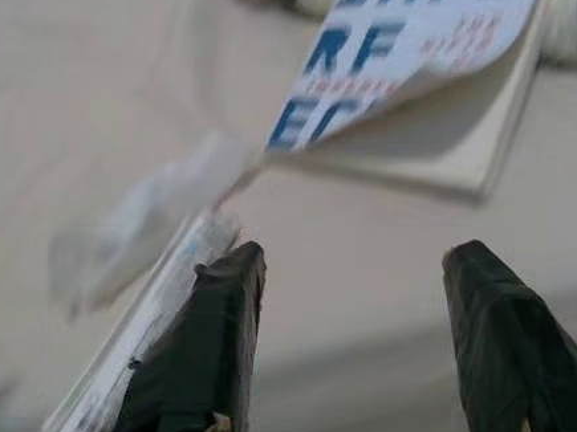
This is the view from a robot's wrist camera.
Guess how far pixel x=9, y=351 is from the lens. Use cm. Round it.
28
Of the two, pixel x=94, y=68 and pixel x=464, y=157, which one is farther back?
pixel x=94, y=68
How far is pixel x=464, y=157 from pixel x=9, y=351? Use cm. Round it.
26
